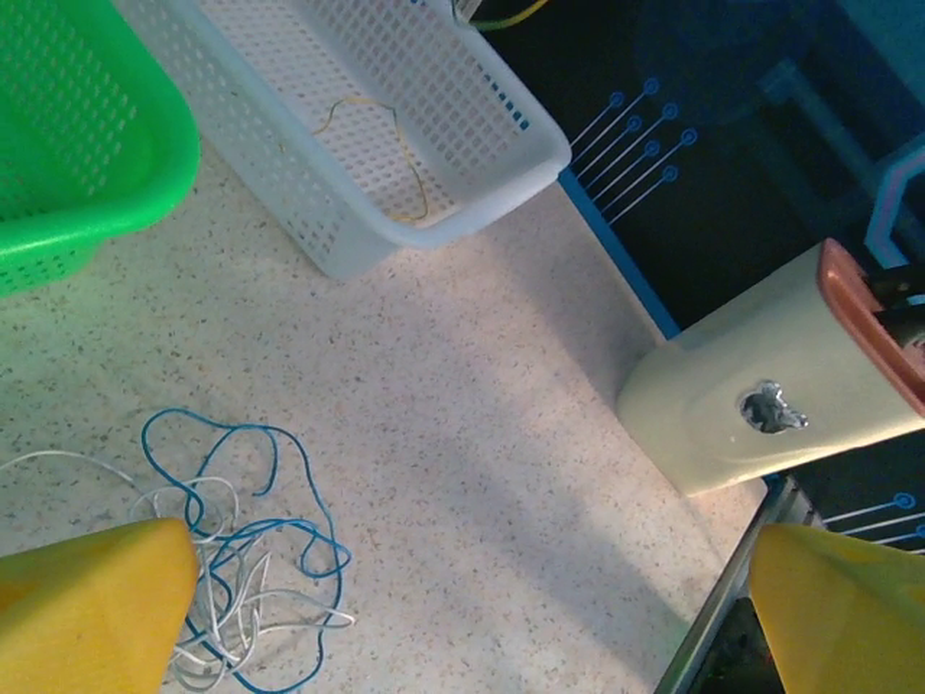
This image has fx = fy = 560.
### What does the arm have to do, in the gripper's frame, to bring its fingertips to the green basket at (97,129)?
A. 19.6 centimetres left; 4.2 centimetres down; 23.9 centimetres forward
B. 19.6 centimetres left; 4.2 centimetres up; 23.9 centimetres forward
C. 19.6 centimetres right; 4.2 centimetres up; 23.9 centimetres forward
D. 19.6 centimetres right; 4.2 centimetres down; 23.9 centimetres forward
B

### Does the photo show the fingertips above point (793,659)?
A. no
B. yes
B

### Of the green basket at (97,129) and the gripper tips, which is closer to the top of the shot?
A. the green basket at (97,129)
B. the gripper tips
A

